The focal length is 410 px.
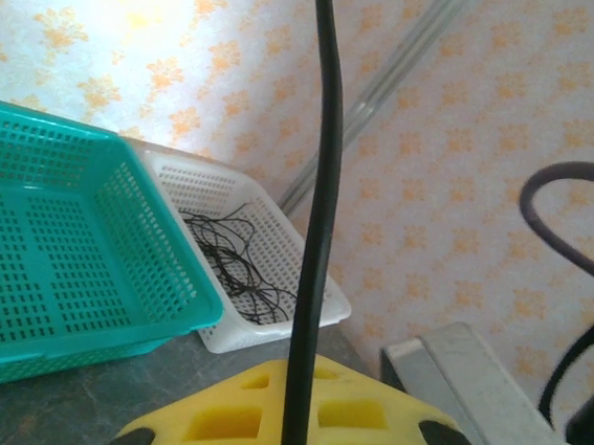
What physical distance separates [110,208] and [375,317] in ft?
1.760

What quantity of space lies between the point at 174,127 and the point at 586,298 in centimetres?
69.9

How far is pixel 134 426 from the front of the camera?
0.208 ft

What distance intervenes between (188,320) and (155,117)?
361 millimetres

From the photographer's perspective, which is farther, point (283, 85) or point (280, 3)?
point (283, 85)

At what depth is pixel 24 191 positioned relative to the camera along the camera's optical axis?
21.82 inches

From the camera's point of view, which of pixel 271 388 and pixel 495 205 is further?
pixel 495 205

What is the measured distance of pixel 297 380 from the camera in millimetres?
63

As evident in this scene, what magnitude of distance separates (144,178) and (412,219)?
1.638 feet

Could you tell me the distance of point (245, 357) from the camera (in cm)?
58.7

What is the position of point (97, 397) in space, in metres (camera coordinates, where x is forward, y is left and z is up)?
(0.414, 0.203, -0.179)

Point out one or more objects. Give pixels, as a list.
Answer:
- black cable [324,181]

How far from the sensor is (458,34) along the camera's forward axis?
778 millimetres

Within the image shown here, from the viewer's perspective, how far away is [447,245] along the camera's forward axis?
759 millimetres

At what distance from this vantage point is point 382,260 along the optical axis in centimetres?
83.6

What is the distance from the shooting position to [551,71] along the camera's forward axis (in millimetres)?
681

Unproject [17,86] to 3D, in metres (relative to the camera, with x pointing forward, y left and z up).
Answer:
(0.501, 0.346, 0.168)

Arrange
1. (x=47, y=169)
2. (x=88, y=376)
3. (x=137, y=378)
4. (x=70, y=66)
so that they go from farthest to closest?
(x=47, y=169) → (x=70, y=66) → (x=137, y=378) → (x=88, y=376)
